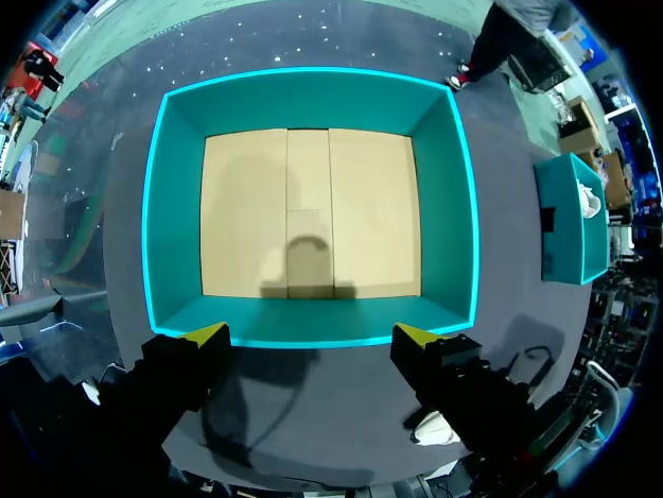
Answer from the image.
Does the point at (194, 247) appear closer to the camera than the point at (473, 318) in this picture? No.
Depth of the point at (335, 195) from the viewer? 33 centimetres.
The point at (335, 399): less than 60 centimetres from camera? Yes.
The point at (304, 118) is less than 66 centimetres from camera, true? Yes.
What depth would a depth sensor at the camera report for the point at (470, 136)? 35 centimetres.
